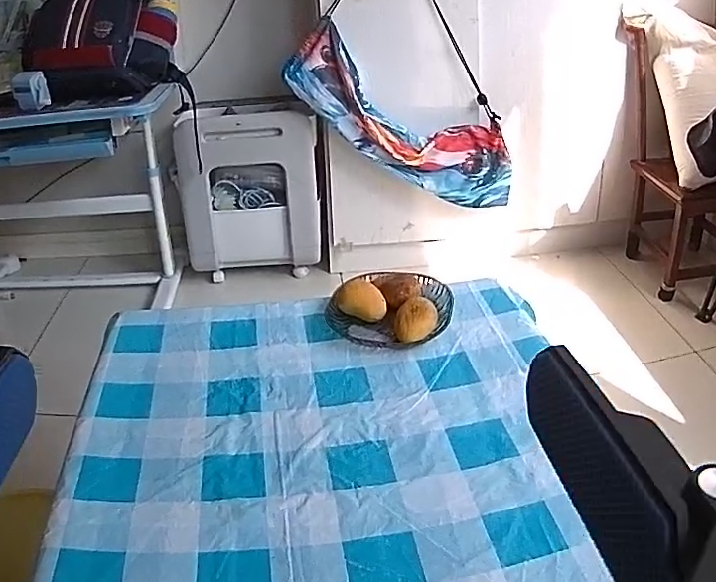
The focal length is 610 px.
How far does the camera sit from the surface at 241,337?
(A) 28 inches (B) 54 inches
A
which one closer to camera, the surface at 654,486 or the surface at 379,313?
(A) the surface at 379,313 (B) the surface at 654,486
B
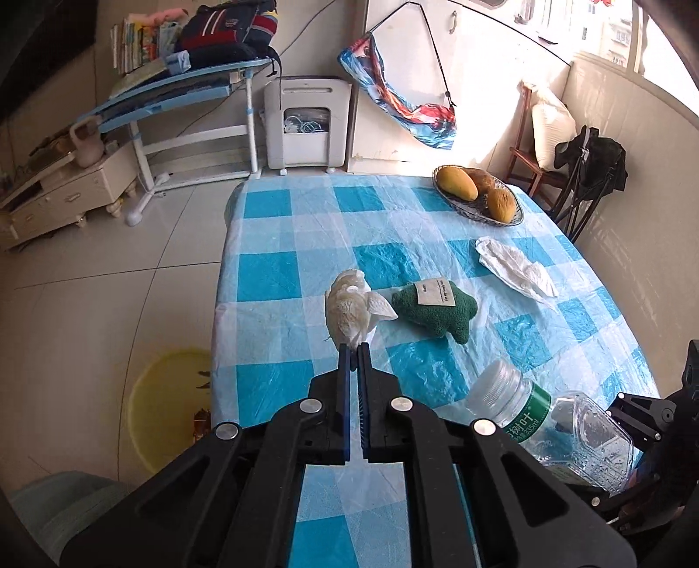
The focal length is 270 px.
How far does the camera sit from the surface at 172,408?
(A) 15 inches (B) 8 inches
A
which one closer to camera, the surface at 461,294 or the surface at 517,223?
(A) the surface at 461,294 (B) the surface at 517,223
A
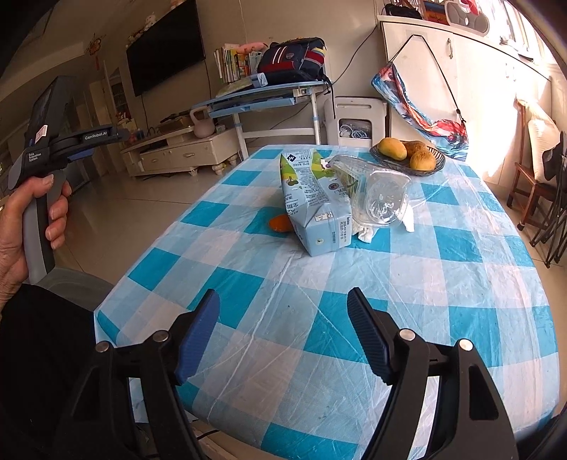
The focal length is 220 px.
How far does the camera sit from the surface at 249,104?
(A) 18 inches (B) 40 inches (C) 8 inches
B
which one closer to camera, the surface at 389,148 or the surface at 208,185?
(A) the surface at 389,148 (B) the surface at 208,185
A
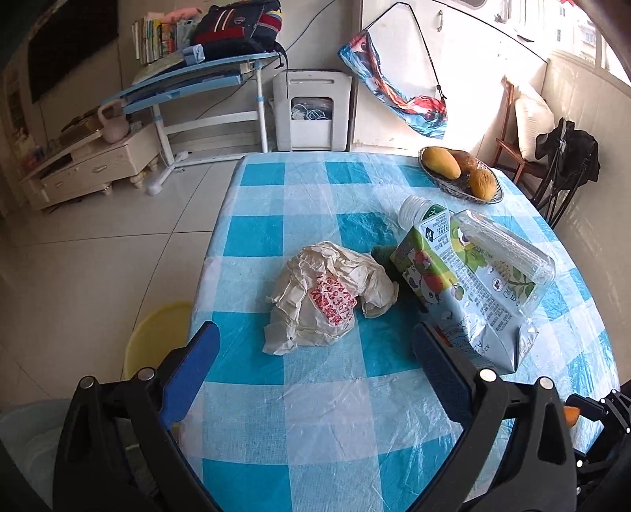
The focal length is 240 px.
How far does the camera sit from the surface at 518,287?
(A) 11 inches (B) 5 inches
B
which one closer to camera, the surface at 403,59 or the surface at 167,116?
(A) the surface at 403,59 (B) the surface at 167,116
A
